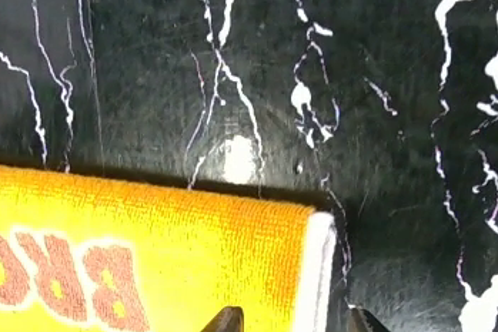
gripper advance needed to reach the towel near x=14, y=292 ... 3.4 cm
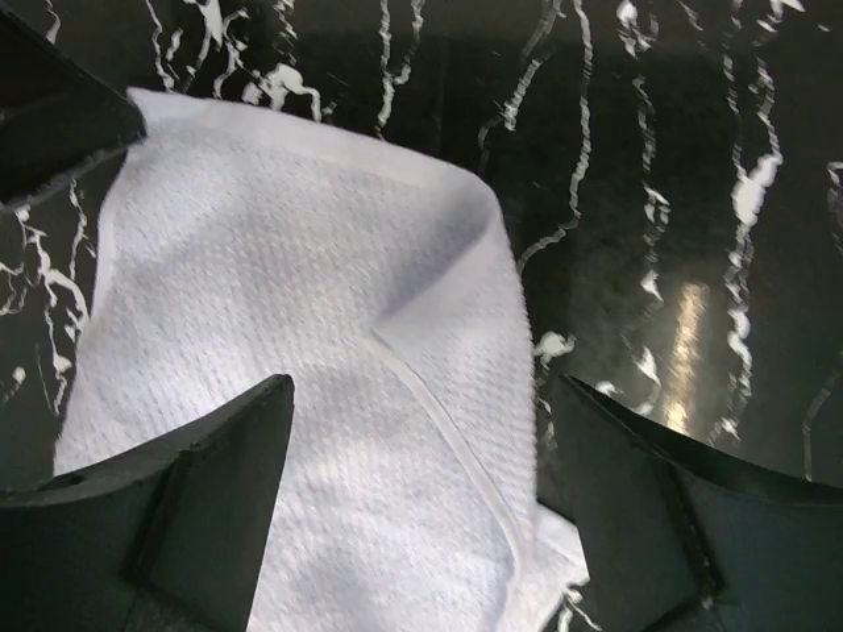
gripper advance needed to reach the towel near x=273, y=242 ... 7.7 cm
